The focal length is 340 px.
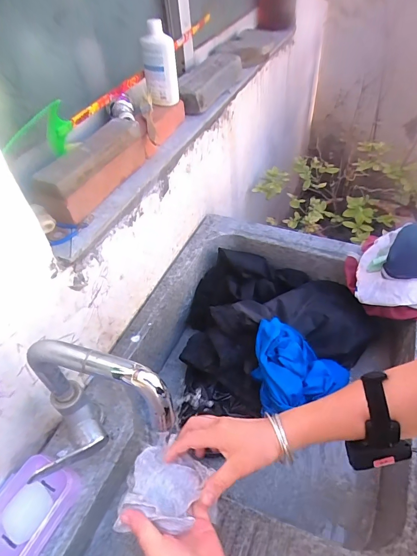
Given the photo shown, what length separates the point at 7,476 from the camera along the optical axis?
46.2cm

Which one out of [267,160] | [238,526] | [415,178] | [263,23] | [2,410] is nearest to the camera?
[2,410]

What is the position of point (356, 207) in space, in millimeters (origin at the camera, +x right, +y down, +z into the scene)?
(465, -223, 1071)

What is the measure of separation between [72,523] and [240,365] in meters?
0.385

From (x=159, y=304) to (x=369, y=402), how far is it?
0.420 metres

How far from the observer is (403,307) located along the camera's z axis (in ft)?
2.043

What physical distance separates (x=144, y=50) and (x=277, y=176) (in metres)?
0.613

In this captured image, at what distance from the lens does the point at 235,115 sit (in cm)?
90.1

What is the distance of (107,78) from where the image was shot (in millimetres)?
673

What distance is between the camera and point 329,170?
44.27 inches

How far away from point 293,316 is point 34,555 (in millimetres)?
556

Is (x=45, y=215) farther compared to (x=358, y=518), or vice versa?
(x=358, y=518)

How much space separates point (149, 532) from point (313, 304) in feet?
1.667

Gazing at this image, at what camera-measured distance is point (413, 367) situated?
38.9 centimetres

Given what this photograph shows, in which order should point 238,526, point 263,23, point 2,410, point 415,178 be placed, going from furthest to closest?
point 263,23, point 415,178, point 238,526, point 2,410

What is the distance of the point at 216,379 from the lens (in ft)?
2.330

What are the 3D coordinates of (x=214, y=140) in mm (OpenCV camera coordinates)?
(14, -335, 829)

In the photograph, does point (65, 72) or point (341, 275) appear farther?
point (341, 275)

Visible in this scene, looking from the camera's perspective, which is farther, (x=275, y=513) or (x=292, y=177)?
(x=292, y=177)

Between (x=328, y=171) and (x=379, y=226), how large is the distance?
24.8cm

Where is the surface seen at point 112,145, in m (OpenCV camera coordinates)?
(-0.144, -0.199, 0.509)

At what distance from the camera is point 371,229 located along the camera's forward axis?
1.054m

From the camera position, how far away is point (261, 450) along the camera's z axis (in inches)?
15.46
